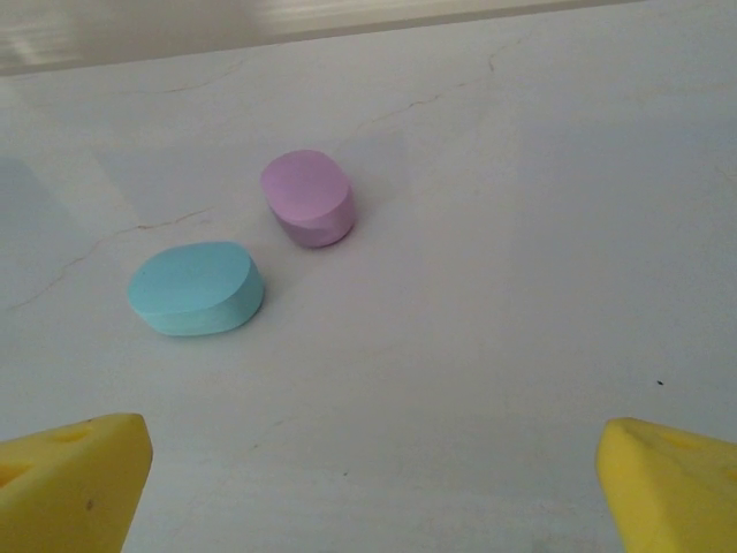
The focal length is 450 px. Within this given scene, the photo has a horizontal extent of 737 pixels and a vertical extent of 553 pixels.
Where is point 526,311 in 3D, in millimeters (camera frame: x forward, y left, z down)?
(189, -68, 16)

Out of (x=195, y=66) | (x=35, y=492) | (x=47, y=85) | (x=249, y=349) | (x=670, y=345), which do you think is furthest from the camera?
(x=47, y=85)

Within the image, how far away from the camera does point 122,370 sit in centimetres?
20.6

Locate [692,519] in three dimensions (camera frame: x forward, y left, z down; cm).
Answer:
(6.8, -4.9, 3.7)

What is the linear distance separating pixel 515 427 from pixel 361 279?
3.72 inches

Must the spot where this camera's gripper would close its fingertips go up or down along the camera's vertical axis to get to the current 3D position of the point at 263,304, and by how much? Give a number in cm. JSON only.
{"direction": "up", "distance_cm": 2.0}

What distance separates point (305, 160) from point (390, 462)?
0.155 m

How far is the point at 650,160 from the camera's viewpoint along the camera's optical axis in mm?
233

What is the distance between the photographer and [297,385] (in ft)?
0.611

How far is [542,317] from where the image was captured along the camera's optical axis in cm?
18.6

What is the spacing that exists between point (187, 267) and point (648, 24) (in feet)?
1.151

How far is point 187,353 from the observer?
206 millimetres

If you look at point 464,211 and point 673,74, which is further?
point 673,74

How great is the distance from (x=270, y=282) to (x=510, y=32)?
27.5cm

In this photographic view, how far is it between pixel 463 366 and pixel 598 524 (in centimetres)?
6.6

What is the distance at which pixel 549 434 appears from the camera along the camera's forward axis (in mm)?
157

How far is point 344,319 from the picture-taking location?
0.203 m

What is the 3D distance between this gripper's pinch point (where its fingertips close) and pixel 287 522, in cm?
8.4

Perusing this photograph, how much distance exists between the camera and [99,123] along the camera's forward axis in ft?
1.212

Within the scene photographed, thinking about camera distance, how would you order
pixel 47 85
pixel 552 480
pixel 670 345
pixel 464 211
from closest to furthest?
pixel 552 480
pixel 670 345
pixel 464 211
pixel 47 85

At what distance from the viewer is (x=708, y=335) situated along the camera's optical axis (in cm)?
16.9

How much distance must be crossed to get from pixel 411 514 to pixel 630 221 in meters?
0.163

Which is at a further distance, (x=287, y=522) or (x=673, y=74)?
(x=673, y=74)

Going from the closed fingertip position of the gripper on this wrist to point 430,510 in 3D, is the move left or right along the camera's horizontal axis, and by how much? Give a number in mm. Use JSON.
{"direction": "right", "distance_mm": 20}

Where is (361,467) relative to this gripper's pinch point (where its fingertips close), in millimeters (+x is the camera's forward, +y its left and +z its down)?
(67, 3, 35)

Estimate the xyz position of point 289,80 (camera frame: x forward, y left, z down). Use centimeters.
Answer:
(35.8, 6.0, -15.5)

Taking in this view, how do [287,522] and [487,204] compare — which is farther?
[487,204]
